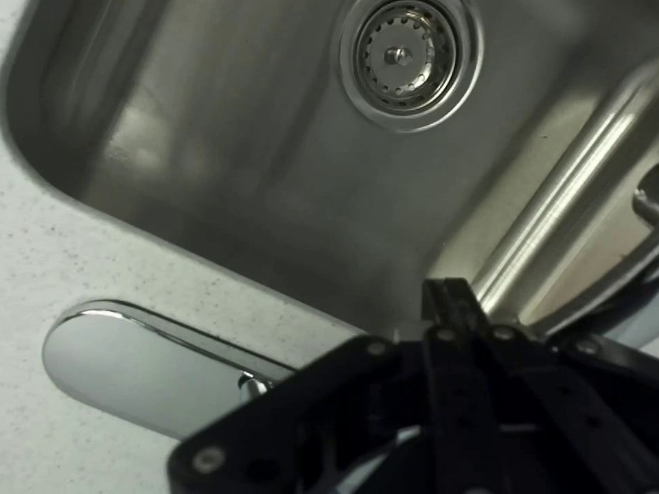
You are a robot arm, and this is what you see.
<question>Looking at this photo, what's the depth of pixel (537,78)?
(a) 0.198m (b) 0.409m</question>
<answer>(b) 0.409m</answer>
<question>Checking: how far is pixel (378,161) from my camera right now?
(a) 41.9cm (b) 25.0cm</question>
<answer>(a) 41.9cm</answer>
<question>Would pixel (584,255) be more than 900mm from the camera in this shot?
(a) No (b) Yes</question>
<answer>(a) No</answer>
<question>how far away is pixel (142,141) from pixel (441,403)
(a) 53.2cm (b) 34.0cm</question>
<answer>(b) 34.0cm</answer>
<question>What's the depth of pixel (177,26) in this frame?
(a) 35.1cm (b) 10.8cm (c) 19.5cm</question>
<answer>(a) 35.1cm</answer>
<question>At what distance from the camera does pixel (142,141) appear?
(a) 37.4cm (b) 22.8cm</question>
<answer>(a) 37.4cm</answer>
